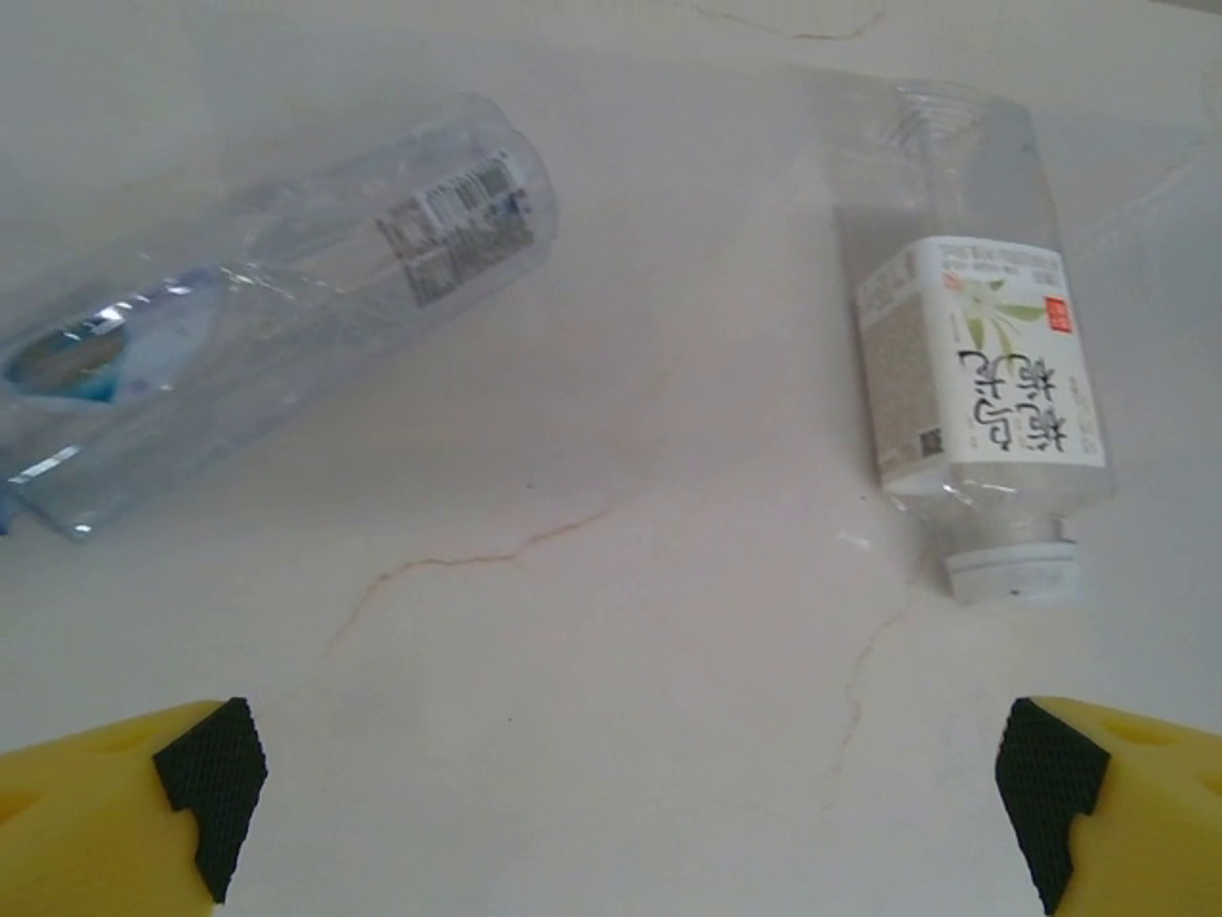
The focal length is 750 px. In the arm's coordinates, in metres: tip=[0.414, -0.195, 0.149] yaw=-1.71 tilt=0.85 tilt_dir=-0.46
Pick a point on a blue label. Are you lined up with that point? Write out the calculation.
Blue label: pixel (165, 337)
Going straight down, the gripper lands at: (473, 733)
Error right in the image ≈ -0.082 m
Error up in the image ≈ 0.086 m
Image right, in the arm's axes = (cos(yaw), sin(yaw)) = (cos(-1.71), sin(-1.71)) = (-0.139, -0.990)
Image up, in the arm's axes = (-sin(yaw), cos(yaw)) = (0.990, -0.139)
Move = error right × image right + error up × image up = -0.082 × (-0.139, -0.990) + 0.086 × (0.990, -0.139) = (0.097, 0.069) m
Target = tip + move = (0.414, -0.195) + (0.097, 0.069) = (0.511, -0.126) m
Distance to move = √(0.097² + 0.069²) = 0.119 m
Lined up (within 0.02 m)? 0.119 ≥ 0.02, so no
